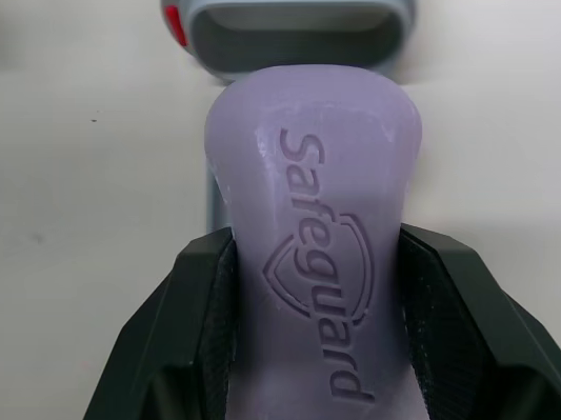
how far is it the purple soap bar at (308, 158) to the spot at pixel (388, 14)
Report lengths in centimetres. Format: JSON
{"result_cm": 4.2}
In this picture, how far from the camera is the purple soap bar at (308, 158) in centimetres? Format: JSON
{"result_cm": 8.3}
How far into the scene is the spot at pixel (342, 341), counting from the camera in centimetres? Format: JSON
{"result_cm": 7.9}
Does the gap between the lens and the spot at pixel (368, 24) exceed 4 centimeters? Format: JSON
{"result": true}
